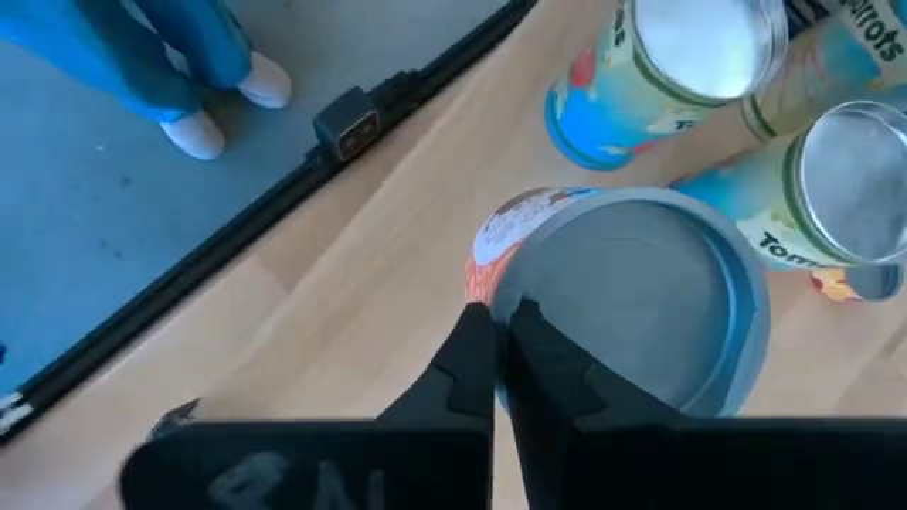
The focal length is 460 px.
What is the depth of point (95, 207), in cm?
105.9
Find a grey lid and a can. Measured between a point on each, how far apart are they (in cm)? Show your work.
Grey lid: pixel (855, 148), depth ≈ 18.2 cm
Can: pixel (688, 54), depth ≈ 17.6 cm
Offset across the image ≈ 7.9 cm
Depth offset = 18.2 − 17.6 = 0.6 cm
Distance = √(offset across the image² + depth offset²) = √(7.9² + 0.6²) = 7.9 cm
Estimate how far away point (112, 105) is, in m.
1.085
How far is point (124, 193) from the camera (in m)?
1.071
